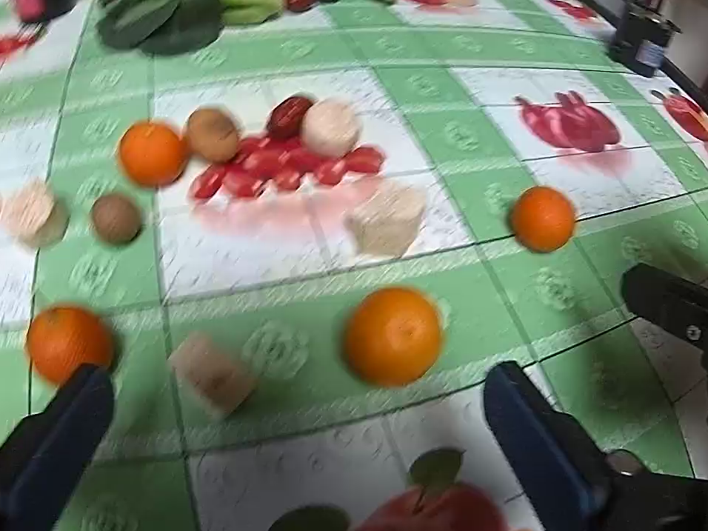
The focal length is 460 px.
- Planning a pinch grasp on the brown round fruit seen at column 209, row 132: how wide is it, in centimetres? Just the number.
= 2.5
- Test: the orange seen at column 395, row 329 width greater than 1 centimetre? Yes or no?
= Yes
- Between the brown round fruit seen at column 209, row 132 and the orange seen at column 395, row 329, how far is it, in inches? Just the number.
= 4.8
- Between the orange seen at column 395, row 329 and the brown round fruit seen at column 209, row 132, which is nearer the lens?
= orange
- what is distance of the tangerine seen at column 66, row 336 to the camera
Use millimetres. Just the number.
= 131
